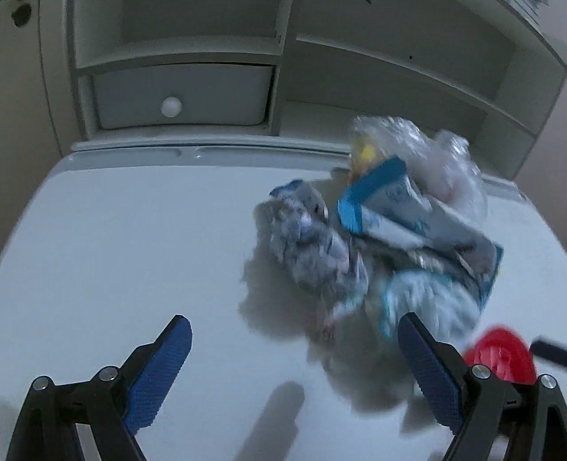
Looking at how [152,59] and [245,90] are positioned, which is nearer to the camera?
[152,59]

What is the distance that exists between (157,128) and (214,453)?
0.339m

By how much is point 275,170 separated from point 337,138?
0.127m

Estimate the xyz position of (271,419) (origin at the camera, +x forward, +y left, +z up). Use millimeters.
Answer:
(122, 7, -102)

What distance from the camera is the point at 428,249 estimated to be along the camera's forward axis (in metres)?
0.159

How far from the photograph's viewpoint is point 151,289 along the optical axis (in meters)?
0.165

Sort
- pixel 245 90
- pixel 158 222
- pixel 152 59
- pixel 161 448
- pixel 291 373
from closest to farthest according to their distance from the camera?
pixel 161 448 → pixel 291 373 → pixel 158 222 → pixel 152 59 → pixel 245 90

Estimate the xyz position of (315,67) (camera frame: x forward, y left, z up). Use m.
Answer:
(0.386, -0.051, 0.267)

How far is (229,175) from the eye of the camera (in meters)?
0.258

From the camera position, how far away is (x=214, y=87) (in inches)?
11.07

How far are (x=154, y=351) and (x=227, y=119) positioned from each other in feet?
0.980

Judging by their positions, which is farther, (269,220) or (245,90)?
(245,90)

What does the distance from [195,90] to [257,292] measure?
0.246 metres

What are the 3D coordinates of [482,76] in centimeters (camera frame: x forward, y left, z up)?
(38.3, -40.6, 32.7)

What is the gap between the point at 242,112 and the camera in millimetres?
312

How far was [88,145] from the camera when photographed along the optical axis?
266 mm

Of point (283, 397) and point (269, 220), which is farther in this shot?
point (269, 220)

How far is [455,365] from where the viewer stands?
2.65 inches

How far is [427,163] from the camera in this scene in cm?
17.2

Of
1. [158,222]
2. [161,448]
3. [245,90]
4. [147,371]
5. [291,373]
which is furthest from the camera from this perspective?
[245,90]

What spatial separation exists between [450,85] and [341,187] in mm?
226

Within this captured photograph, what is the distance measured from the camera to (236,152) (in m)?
0.289

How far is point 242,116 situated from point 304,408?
1.026 feet
